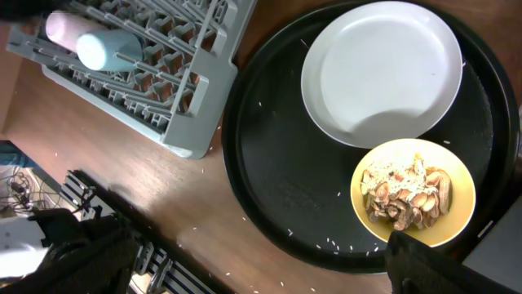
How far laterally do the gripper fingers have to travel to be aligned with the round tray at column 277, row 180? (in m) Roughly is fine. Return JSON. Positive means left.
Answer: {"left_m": -0.03}
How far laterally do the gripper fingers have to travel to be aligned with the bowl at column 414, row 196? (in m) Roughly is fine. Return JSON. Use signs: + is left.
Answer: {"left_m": -0.18}
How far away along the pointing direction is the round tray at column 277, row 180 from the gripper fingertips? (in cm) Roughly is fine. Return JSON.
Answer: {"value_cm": 27}
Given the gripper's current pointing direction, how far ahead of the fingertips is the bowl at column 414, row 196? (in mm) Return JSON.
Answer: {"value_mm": 189}
